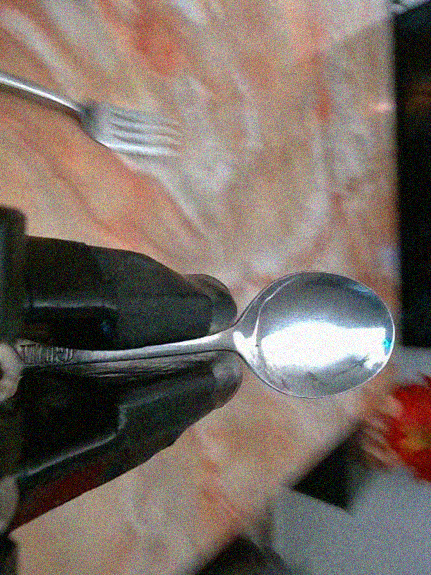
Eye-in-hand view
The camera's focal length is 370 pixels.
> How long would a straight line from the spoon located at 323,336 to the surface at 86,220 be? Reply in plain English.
The vector from the spoon located at 323,336 to the surface at 86,220 has a length of 141 mm.
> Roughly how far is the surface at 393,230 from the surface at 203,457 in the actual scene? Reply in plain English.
A straight line from the surface at 393,230 to the surface at 203,457 would be 704 mm long.
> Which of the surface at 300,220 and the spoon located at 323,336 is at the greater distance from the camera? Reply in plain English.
In this photo, of the surface at 300,220 and the spoon located at 323,336, the more distant one is the surface at 300,220.
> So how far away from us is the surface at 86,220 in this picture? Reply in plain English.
From where the picture was taken, the surface at 86,220 is about 195 mm away.
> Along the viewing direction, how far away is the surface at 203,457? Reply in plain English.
The distance from the camera to the surface at 203,457 is 269 mm.
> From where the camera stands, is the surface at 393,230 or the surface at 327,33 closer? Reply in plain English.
Between the surface at 327,33 and the surface at 393,230, the nearer to the camera turns out to be the surface at 327,33.
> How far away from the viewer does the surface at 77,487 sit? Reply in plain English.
Looking through the camera, the surface at 77,487 is about 64 mm away.
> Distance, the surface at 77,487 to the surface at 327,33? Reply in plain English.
distance from the surface at 77,487 to the surface at 327,33 is roughly 582 mm
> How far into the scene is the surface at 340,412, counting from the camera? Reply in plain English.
From where the picture was taken, the surface at 340,412 is about 494 mm away.
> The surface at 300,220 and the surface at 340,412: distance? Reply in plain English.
Going straight from the surface at 300,220 to the surface at 340,412 covers 271 mm.
